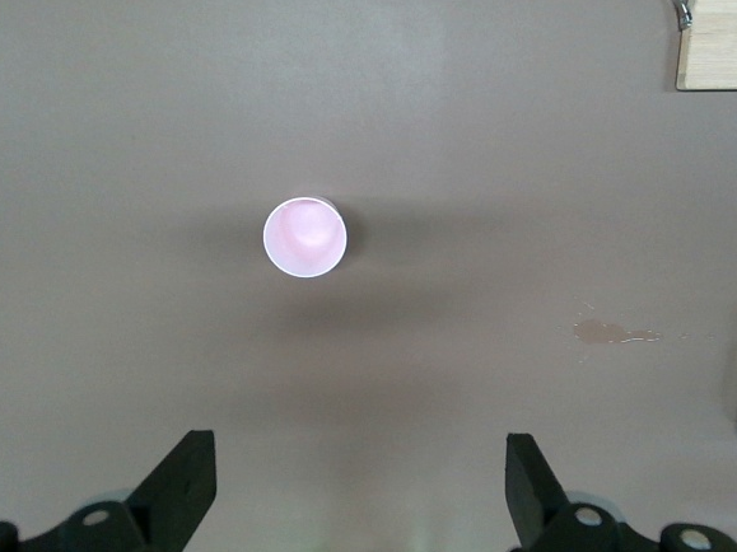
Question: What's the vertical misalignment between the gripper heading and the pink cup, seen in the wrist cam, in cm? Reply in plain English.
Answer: Estimate: 6.0 centimeters up.

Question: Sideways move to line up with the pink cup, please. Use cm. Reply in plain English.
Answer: 8.7 centimeters to the left, approximately.

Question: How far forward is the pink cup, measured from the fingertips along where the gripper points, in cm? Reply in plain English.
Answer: It's 37.1 centimeters.

